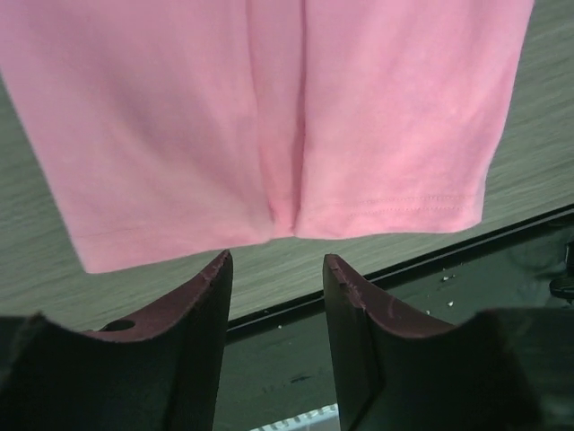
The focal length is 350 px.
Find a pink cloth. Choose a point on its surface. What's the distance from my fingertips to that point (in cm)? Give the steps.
Where the fingertips would meet: pixel (279, 260), depth ≈ 14.9 cm
Pink cloth: pixel (194, 126), depth ≈ 17.3 cm
Ahead = object depth - fingertip depth = 17.3 - 14.9 = 2.4 cm
Right of the fingertips ≈ -4.3 cm
Down from the fingertips ≈ -6.3 cm
Distance = √(ahead² + right² + down²) = √(2.4² + (-4.3)² + (-6.3)²) = 8.0 cm
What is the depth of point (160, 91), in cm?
16.3
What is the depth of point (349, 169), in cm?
19.7
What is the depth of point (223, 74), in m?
0.163
